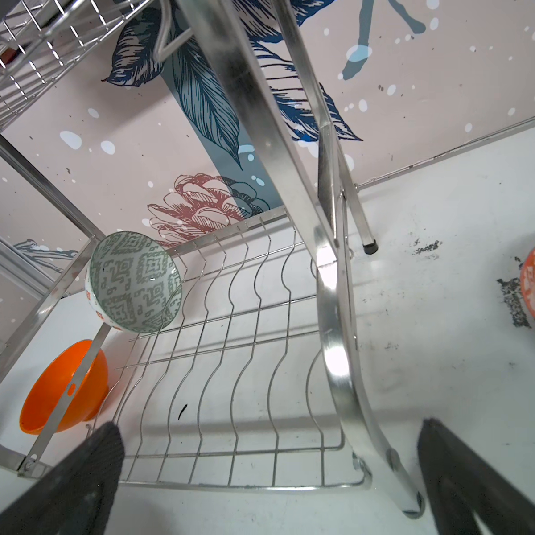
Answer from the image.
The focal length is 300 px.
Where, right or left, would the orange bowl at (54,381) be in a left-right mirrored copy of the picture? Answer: right
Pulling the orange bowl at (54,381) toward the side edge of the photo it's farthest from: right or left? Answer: right
